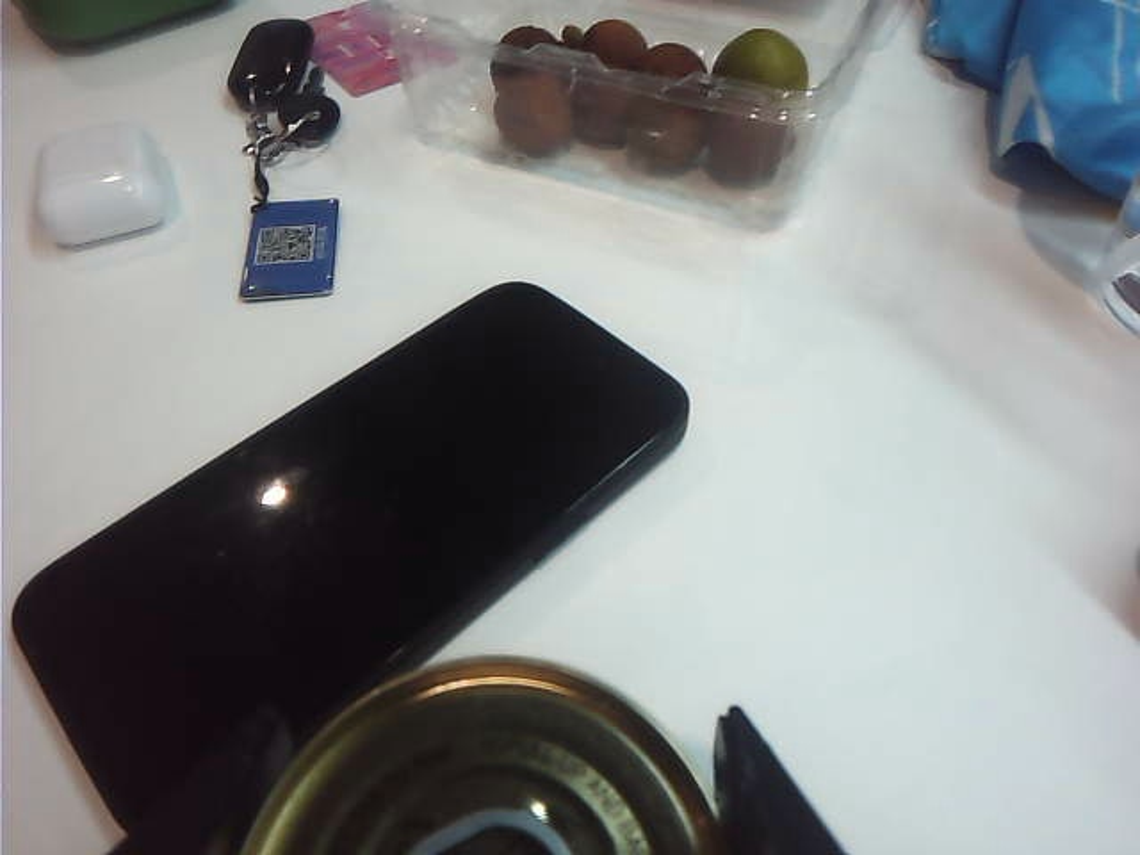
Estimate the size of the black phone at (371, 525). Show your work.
Real span ≈ 16.2 cm
Endpoints: (63, 723), (639, 354)
Span in pixels = √((639 − 63)² + (723 − 354)²) = 684 px
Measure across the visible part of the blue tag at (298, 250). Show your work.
Real span ≈ 2.9 cm
Endpoints: (248, 250), (333, 250)
Span in pixels = 333 − 248 = 85 px
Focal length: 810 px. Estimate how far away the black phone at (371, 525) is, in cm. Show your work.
Distance = focal length × real span ÷ span in pixels = 810 × 16.2 ÷ 684 = 19.2 cm
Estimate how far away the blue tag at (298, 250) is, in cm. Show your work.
Distance = focal length × real span ÷ span in pixels = 810 × 2.9 ÷ 85 = 27.6 cm
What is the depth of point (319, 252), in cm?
27.9
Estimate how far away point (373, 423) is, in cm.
21.9
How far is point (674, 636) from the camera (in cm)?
18.8
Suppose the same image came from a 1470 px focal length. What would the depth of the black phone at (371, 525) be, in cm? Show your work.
Distance = focal length × real span ÷ span in pixels = 1470 × 16.2 ÷ 684 = 34.8 cm
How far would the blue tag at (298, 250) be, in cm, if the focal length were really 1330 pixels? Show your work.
Distance = focal length × real span ÷ span in pixels = 1330 × 2.9 ÷ 85 = 45.4 cm
